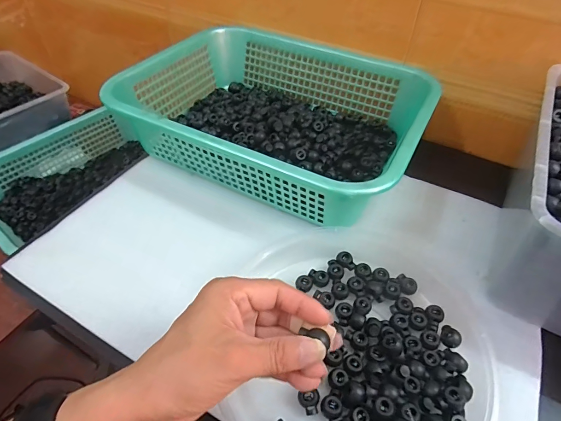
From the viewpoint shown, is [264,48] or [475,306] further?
[264,48]

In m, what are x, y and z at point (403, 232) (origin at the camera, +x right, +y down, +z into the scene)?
(0.148, 0.026, 0.433)

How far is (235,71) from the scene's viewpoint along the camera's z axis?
0.631 meters

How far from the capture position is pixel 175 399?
218 mm

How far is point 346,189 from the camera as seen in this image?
1.122 ft

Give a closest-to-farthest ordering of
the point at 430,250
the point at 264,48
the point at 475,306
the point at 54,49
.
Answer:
the point at 475,306, the point at 430,250, the point at 264,48, the point at 54,49

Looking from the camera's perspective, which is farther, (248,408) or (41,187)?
(41,187)

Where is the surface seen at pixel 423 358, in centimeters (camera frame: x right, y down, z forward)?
(12.8, 13.2, 32.3)

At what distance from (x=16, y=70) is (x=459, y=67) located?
40.40 inches

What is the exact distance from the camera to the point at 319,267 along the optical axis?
0.392 meters

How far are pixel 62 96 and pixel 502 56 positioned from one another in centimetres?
82.9

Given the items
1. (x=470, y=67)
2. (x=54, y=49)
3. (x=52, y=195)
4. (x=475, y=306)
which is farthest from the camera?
(x=54, y=49)

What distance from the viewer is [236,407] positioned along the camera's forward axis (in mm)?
295

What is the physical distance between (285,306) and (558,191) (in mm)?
251

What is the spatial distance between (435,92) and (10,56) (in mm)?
1027

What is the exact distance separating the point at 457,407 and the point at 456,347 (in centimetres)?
5.7

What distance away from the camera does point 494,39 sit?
0.457 metres

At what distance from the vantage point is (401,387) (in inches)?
12.04

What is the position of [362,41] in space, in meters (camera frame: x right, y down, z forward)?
(0.122, -0.251, 0.533)

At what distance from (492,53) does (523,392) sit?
1.311 ft

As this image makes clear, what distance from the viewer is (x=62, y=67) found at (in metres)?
1.051

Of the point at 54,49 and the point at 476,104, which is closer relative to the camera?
the point at 476,104

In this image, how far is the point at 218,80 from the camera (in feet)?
2.075
